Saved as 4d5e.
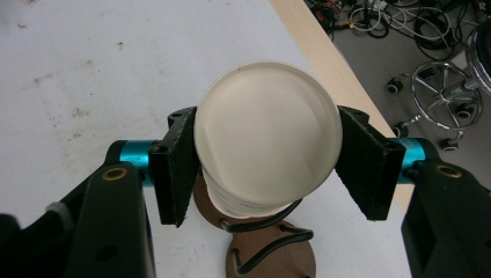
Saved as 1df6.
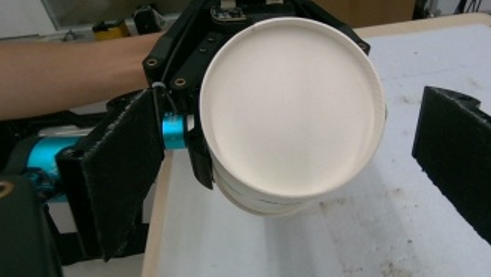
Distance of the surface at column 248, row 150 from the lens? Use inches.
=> It's 3.9 in away.
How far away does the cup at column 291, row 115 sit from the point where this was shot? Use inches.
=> 3.9 in or so.
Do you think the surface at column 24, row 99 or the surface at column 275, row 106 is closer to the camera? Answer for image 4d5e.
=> The surface at column 275, row 106 is closer to the camera.
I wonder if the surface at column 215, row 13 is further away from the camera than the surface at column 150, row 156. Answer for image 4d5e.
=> Yes
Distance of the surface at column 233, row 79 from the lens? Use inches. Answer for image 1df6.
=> 4.0 in or so.
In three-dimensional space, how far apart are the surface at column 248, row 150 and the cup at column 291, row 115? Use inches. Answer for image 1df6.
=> approx 0.7 in
